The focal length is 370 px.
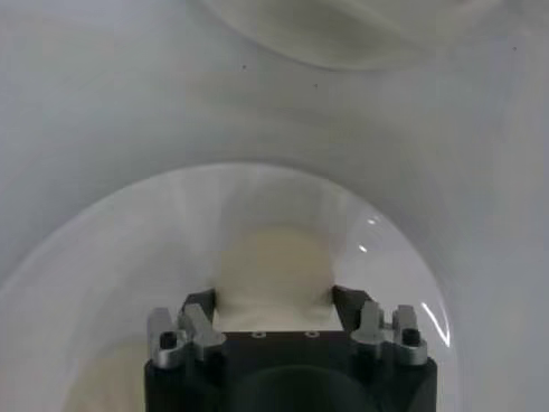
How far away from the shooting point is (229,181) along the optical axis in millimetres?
212

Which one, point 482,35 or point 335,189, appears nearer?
point 335,189

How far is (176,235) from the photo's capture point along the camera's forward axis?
21.6 centimetres

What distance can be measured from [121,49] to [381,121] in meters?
0.182

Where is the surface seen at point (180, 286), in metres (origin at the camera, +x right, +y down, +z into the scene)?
(-0.058, 0.050, 0.225)

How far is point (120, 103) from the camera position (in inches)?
8.67

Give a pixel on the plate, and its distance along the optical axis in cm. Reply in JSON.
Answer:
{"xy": [67, 291], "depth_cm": 19.7}

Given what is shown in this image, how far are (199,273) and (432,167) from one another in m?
0.191

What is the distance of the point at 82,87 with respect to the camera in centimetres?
21.4

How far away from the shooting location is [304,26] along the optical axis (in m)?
0.251

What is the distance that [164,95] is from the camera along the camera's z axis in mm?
228

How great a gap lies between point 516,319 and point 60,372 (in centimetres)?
34.0

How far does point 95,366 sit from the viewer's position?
210 millimetres

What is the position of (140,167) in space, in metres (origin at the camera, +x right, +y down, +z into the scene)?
(-0.083, -0.024, 0.224)

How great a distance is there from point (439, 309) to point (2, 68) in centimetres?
31.0

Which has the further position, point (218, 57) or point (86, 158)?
point (218, 57)

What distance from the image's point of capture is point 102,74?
0.217 meters
